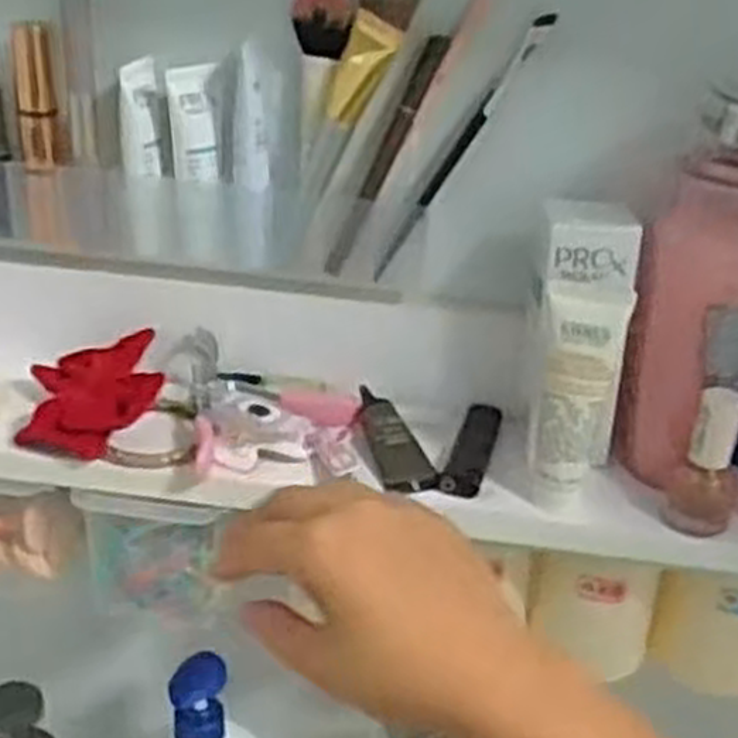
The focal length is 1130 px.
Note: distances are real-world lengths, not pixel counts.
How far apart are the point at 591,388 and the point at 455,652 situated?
17.5 cm

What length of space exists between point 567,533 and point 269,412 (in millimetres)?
154

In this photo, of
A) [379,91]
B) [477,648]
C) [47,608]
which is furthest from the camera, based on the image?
[47,608]

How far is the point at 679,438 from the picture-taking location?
1.746 ft

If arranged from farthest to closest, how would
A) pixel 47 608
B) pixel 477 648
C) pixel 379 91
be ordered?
pixel 47 608, pixel 379 91, pixel 477 648

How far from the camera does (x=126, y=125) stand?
0.551m

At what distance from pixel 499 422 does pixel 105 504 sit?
0.205 m

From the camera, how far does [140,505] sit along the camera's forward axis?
54.5cm

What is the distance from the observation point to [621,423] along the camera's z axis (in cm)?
54.6

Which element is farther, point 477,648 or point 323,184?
point 323,184

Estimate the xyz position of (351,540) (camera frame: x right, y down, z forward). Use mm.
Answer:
(-6, 58, 378)

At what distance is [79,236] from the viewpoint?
584mm

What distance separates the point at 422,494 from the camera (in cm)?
53.0

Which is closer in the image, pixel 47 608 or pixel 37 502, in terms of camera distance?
pixel 37 502

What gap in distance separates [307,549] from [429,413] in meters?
0.214

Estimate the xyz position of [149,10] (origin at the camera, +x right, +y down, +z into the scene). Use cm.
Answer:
(-13.2, -21.5, 69.7)

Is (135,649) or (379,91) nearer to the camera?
(379,91)

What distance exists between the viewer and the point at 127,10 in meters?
0.699

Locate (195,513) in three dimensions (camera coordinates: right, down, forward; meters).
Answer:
(-0.084, 0.070, 0.544)

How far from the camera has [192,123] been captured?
551mm

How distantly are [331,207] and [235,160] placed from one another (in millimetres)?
52

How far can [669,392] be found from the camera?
0.529m

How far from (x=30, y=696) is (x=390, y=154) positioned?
1.250ft
